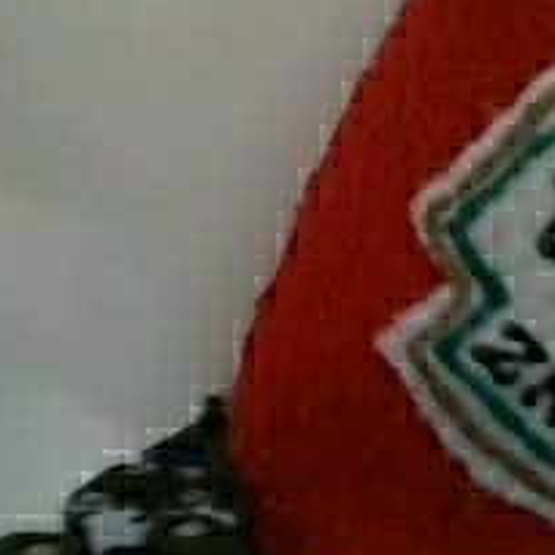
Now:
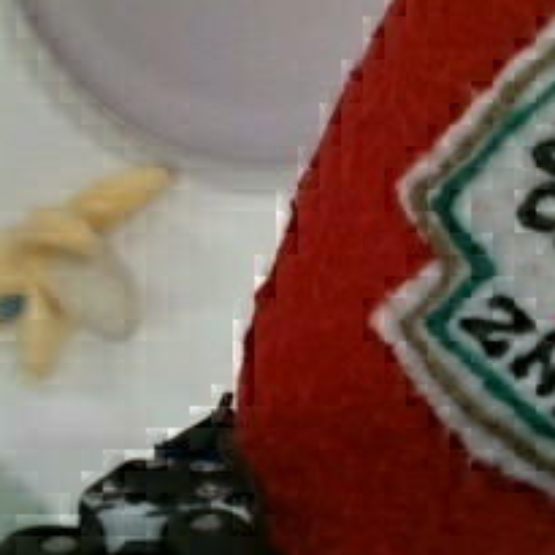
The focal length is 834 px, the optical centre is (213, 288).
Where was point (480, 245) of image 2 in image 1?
moved
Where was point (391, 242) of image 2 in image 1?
moved
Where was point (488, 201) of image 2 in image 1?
moved
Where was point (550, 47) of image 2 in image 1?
moved
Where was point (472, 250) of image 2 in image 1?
moved
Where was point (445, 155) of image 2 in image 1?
moved
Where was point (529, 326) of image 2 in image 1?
moved
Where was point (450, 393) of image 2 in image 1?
moved
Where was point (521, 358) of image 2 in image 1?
moved
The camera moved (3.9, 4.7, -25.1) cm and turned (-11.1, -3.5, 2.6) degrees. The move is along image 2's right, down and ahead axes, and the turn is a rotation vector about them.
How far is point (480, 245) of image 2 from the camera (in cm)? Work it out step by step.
In image 1: it moved, so can't triangulate
Depth ≈ 9.7 cm
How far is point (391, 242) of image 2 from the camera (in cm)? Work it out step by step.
In image 1: it moved, so can't triangulate
Depth ≈ 10.2 cm
